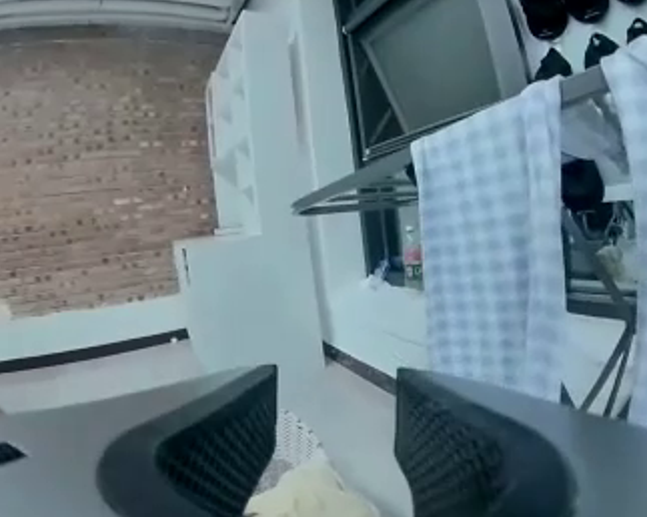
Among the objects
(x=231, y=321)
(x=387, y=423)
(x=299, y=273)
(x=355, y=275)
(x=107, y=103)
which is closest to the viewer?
(x=387, y=423)

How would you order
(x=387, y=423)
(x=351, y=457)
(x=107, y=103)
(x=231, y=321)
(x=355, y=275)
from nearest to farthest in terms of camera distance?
(x=351, y=457), (x=387, y=423), (x=231, y=321), (x=355, y=275), (x=107, y=103)

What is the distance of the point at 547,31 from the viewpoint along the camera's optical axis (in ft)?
2.31

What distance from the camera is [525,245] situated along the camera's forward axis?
226 millimetres

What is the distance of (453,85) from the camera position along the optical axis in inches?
48.73

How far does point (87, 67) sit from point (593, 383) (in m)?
3.30

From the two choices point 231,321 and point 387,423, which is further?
point 231,321

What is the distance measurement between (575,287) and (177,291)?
2492 mm

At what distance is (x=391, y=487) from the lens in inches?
32.72

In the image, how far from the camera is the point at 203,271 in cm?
127.8

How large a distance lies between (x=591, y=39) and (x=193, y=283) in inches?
68.91

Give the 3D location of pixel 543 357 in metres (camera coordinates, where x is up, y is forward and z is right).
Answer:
(-0.083, 0.204, 0.172)

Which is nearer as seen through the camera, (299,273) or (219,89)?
(299,273)

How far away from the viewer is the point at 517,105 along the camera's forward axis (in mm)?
203

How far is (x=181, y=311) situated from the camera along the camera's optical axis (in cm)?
229.6

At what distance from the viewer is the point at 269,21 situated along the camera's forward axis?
131.1cm

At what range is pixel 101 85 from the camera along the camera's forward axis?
1.81 meters

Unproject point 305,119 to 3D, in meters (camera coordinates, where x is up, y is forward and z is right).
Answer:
(0.730, 1.483, -0.100)

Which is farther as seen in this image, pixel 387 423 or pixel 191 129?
pixel 191 129

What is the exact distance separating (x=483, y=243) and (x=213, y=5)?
2.66m

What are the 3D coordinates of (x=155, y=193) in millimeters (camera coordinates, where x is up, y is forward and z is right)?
(476, 2138, -1304)

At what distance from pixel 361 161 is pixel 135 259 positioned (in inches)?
71.26

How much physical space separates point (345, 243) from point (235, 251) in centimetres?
59.3
